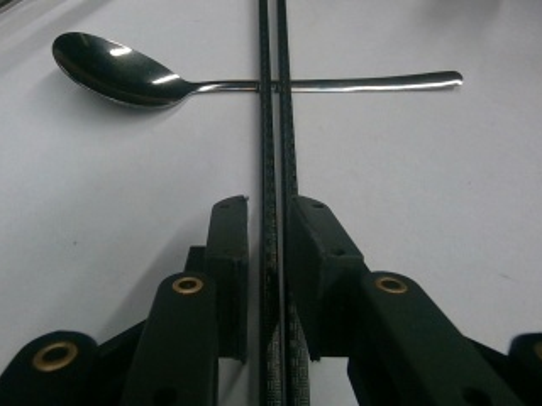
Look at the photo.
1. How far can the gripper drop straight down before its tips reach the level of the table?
1.6 cm
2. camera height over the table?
11.7 cm
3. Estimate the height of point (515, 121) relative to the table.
0.0 cm
